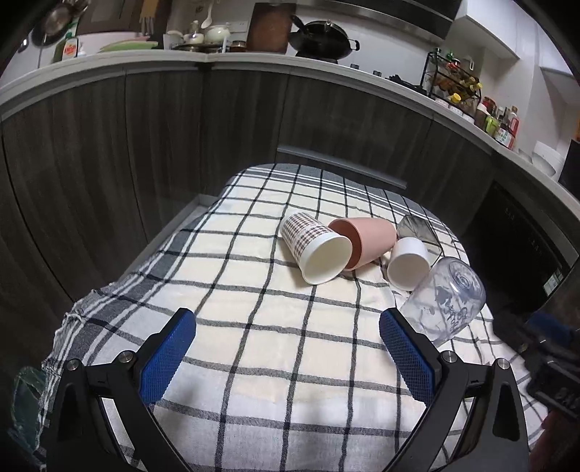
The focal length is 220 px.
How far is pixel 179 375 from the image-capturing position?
0.166 meters

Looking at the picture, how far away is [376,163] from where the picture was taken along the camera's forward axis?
0.843 m

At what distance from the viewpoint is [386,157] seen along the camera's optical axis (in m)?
0.813

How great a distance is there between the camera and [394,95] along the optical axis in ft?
2.088

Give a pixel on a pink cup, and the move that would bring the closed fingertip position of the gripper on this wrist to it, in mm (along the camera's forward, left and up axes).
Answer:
[365,241], offset (148, -102, 42)

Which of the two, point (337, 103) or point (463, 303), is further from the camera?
point (337, 103)

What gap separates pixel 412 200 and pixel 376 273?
2.498 feet

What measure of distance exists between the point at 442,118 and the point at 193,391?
3.517ft

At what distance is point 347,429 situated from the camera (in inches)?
6.16

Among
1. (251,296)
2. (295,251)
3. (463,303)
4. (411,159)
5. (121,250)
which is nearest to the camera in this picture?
(463,303)

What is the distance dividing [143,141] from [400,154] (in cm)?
98.4

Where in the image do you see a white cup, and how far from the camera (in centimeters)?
(408, 263), 28.8 centimeters

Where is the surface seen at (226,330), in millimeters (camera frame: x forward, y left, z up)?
(219, 65, -88)

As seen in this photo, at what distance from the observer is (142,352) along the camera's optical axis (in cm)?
6.5

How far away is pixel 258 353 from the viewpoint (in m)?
0.206

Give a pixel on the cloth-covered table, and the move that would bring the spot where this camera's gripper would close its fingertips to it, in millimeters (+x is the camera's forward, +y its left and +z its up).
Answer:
(235, 276), offset (145, 66, -3)

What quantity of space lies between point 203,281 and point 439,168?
997 mm

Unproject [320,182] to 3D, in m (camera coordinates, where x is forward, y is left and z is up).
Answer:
(0.540, -0.082, 0.161)

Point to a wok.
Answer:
(320, 38)

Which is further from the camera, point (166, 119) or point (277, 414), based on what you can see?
point (166, 119)

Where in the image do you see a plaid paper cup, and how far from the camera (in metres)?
[316,251], 0.254 metres

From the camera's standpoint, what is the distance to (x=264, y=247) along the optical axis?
1.070ft
